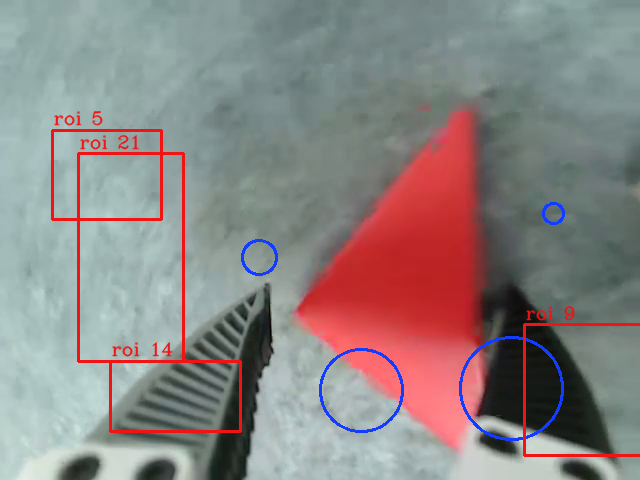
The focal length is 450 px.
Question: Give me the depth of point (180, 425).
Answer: About 8.1 cm

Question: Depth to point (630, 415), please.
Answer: About 11.3 cm

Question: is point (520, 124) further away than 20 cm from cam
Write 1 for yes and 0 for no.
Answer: 0

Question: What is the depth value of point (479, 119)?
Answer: About 11.0 cm

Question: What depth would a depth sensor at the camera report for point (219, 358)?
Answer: About 9.7 cm

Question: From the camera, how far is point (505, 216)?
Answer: About 11.4 cm

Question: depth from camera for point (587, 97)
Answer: About 10.3 cm

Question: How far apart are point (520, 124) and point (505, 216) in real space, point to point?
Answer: About 2.2 cm

